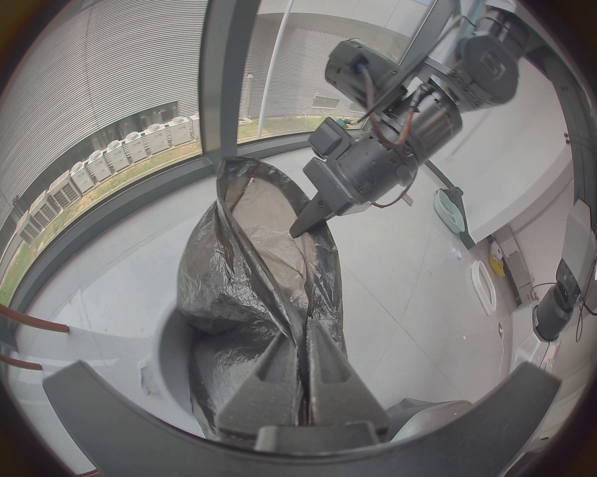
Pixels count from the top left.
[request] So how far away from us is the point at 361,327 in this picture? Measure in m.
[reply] 0.467m
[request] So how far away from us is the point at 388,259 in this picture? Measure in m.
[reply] 0.647m
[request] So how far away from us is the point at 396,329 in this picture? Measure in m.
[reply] 0.493m
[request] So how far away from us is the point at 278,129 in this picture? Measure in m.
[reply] 0.723m
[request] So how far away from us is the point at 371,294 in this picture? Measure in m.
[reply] 0.540m
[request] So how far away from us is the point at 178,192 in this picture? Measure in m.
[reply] 0.495m
